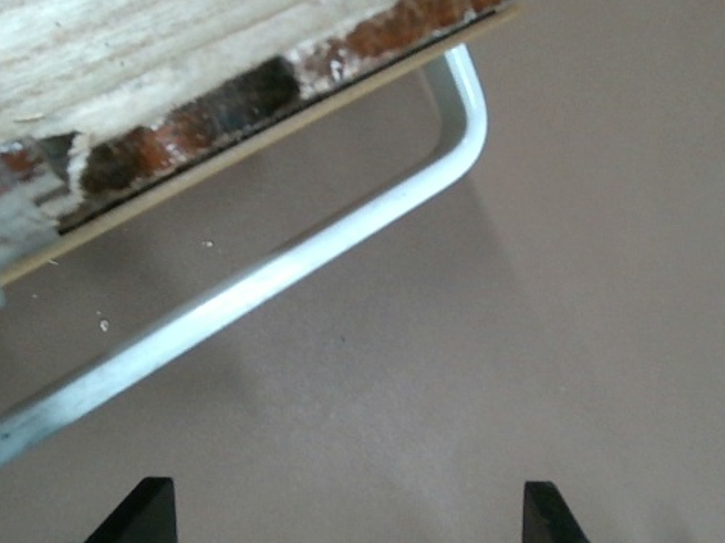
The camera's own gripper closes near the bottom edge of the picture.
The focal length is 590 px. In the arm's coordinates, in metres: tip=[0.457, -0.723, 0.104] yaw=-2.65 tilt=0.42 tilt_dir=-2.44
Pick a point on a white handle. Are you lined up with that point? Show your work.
White handle: pixel (239, 294)
Going straight down, the gripper lands at: (260, 440)
Gap right in the picture ~ -0.030 m
Gap up in the picture ~ 0.064 m
Picture right, in the arm's axes = (cos(yaw), sin(yaw)) = (cos(-2.65), sin(-2.65)) = (-0.882, -0.472)
Picture up, in the arm's axes = (-sin(yaw), cos(yaw)) = (0.472, -0.882)
Move = gap right * picture right + gap up * picture up = -0.030 * (-0.882, -0.472) + 0.064 * (0.472, -0.882) = (0.057, -0.042) m
Goal = tip + move = (0.457, -0.723) + (0.057, -0.042) = (0.514, -0.765) m
Distance to move = sqrt(0.057**2 + (-0.042)**2) = 0.071 m
Lined up (within 0.02 m)? 0.071 >= 0.02, so no
